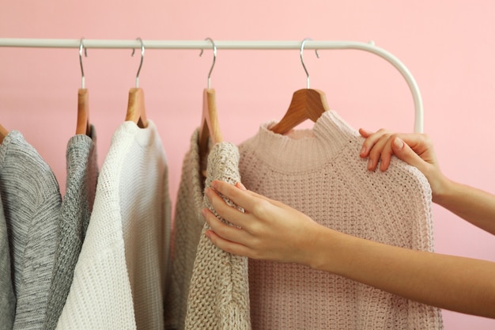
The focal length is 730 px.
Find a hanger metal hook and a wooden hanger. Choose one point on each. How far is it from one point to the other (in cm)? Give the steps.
Hanger metal hook: pixel (213, 62), depth ≈ 104.3 cm
Wooden hanger: pixel (209, 119), depth ≈ 101.7 cm
Difference in the image plane ≈ 8.4 cm
Depth difference = 104.3 - 101.7 = 2.6 cm
Total distance = √(difference in the image plane² + depth difference²) = √(8.4² + 2.6²) = 8.8 cm
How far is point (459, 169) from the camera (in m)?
1.34
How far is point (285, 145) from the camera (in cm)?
101.6
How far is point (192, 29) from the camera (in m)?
1.29
